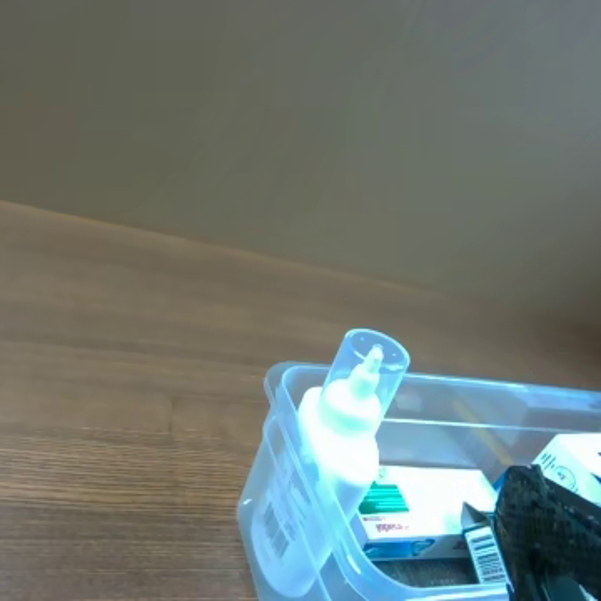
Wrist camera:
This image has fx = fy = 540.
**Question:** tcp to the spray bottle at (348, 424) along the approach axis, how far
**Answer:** 11.7cm.

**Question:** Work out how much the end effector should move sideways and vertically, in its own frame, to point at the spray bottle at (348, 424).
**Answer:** Right 4.7cm, down 7.9cm.

